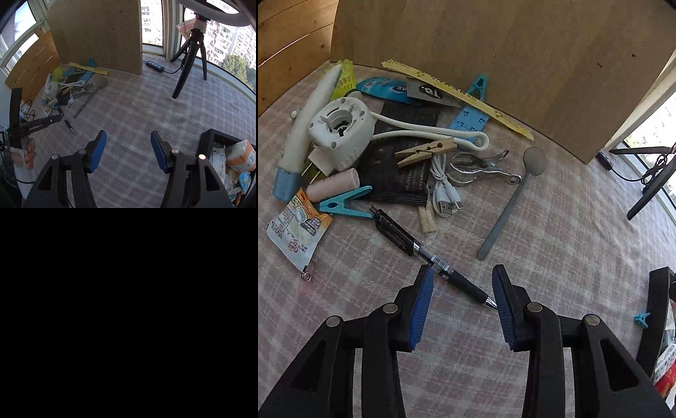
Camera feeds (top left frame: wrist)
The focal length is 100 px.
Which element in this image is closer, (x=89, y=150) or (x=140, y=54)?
(x=89, y=150)

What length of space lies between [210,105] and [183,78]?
0.125m

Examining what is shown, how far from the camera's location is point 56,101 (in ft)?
1.029

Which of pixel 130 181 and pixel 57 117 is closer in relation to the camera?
pixel 130 181

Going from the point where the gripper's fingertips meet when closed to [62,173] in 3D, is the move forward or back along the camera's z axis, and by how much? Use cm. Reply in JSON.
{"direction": "back", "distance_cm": 7.7}

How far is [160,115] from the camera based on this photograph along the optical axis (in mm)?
236

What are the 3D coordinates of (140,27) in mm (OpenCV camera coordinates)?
(30, -202, 190)

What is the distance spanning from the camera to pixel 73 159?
0.204 ft

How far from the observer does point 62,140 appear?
24.9 centimetres

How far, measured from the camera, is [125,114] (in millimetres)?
254

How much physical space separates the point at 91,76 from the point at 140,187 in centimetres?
39.2

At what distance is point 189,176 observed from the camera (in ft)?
0.468

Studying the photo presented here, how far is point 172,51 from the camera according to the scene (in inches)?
11.22

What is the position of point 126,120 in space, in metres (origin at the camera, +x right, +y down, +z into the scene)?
(-0.005, 0.034, 0.247)

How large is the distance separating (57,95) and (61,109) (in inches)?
2.89

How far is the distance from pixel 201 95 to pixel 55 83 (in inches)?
20.48

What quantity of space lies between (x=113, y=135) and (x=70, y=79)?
311 mm

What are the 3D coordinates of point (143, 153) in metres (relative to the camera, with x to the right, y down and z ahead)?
(0.033, 0.105, 0.202)

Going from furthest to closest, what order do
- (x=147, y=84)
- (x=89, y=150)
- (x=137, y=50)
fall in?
1. (x=147, y=84)
2. (x=137, y=50)
3. (x=89, y=150)

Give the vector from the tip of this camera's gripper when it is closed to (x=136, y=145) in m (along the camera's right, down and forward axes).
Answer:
(0.019, 0.053, 0.083)

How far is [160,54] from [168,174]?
395mm

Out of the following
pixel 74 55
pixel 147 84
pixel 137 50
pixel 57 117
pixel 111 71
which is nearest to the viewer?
pixel 57 117

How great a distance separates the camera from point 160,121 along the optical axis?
0.750 ft

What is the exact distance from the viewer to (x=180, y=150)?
0.613 ft

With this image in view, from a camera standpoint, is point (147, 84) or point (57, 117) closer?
point (57, 117)

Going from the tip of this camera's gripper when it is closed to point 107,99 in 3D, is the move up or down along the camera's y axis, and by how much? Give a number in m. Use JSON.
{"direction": "up", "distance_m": 0.057}

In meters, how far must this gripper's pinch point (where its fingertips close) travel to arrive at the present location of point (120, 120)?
0.121
